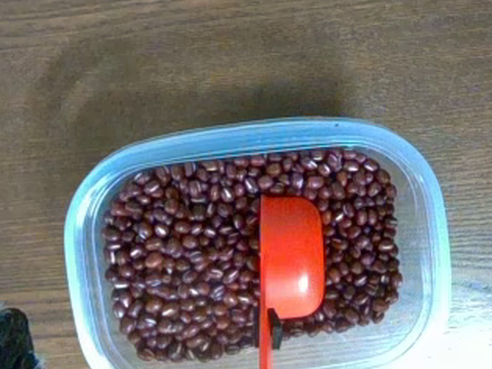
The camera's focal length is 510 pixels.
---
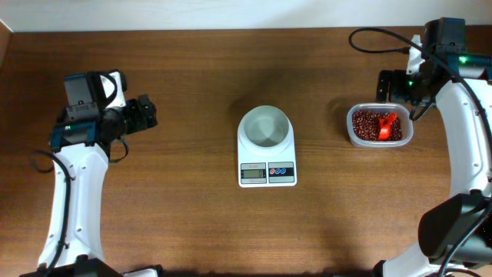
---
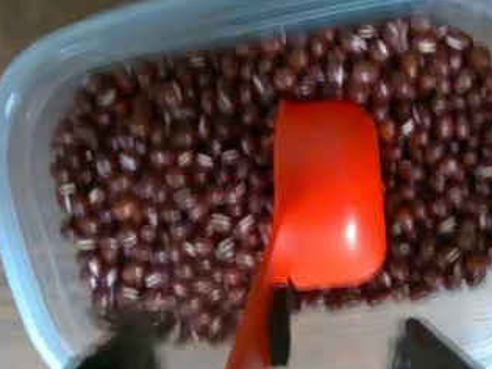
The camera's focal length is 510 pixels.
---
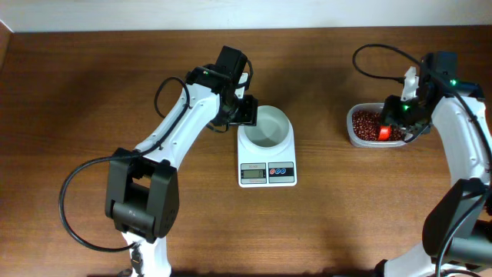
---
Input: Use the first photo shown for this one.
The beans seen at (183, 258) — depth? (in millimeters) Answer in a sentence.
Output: It's about 232 millimeters away.
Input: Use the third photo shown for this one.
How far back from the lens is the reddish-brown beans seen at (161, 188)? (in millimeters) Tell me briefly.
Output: About 151 millimeters.
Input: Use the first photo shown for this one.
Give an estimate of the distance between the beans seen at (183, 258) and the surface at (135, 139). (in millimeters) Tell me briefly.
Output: Approximately 86 millimeters.
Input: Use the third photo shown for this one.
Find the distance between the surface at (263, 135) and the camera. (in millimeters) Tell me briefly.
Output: About 149 millimeters.
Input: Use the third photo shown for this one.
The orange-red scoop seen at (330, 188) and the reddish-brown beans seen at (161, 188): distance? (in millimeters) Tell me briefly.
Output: Straight line: 50 millimeters.
